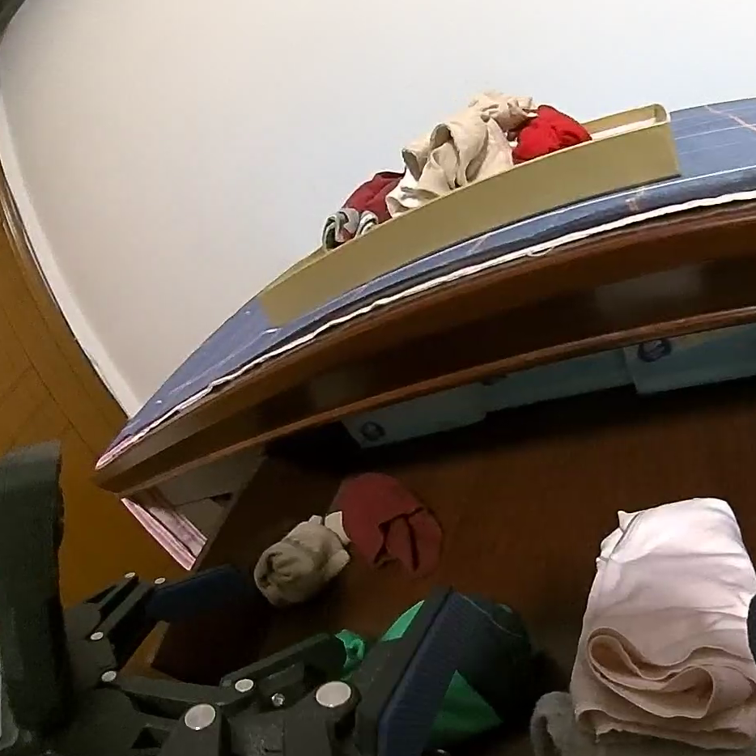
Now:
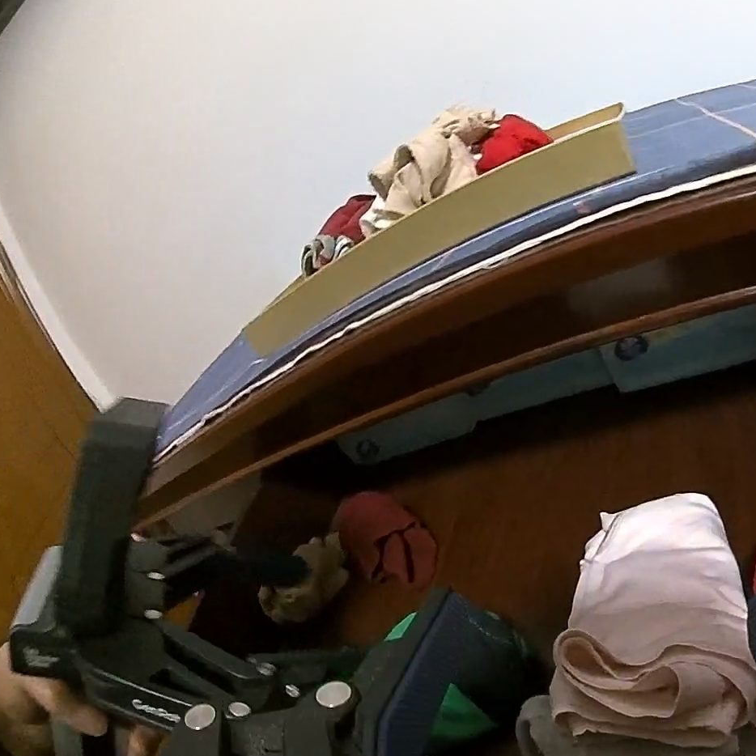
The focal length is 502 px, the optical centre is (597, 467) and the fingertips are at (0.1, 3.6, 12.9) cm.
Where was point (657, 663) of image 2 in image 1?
[686, 665]
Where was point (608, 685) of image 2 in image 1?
[637, 685]
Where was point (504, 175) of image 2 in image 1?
[547, 165]
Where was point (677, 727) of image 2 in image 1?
[704, 728]
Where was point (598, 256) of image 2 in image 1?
[640, 256]
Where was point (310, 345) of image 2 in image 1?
[332, 318]
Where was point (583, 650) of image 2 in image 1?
[608, 648]
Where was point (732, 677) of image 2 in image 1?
out of view
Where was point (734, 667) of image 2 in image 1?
[755, 670]
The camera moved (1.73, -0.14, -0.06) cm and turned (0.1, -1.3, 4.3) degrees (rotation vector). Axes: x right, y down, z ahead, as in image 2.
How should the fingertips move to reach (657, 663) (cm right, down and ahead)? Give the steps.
Same point in image 1: (686, 665)
Lens distortion: small
Corrected for the turn = (686, 665) rotated by (-0.1, 1.3, -4.3) degrees = (713, 659)
Parallax in x = 713 - 657 = 56 px
Pixels from centre = 713 - 597 = 116 px
Depth = (focal length × move right - pixels from centre × move ahead) / parallax = (502 × 1.73 - 116 × (-0.06)) / 56 = (868.46 - (-6.96)) / 56 = 875.42 / 56 = 15.6 cm
Right of the camera ≈ 2.0 cm
Down from the camera ≈ 6.5 cm
Offset = (right, down, depth) - fingertips = (2.0, 6.5, 15.6) - (0.1, 3.6, 12.9) = (1.9, 2.9, 2.7) cm
Between the fingers? no
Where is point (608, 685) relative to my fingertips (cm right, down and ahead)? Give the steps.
Same point in image 1: (637, 685)
Lens distortion: large, but it mostly cancels out here
Corrected for the turn = (637, 685) rotated by (-0.1, 1.3, -4.3) degrees = (665, 683)
Parallax in x = 665 - 608 = 57 px
Pixels from centre = 665 - 597 = 68 px
Depth = (focal length × move right - pixels from centre × move ahead) / parallax = (502 × 1.73 - 68 × (-0.06)) / 57 = (868.46 - (-4.08)) / 57 = 872.54 / 57 = 15.3 cm
Right of the camera ≈ 0.4 cm
Down from the camera ≈ 7.1 cm
Offset = (right, down, depth) - fingertips = (0.4, 7.1, 15.3) - (0.1, 3.6, 12.9) = (0.3, 3.5, 2.4) cm
Between the fingers? no
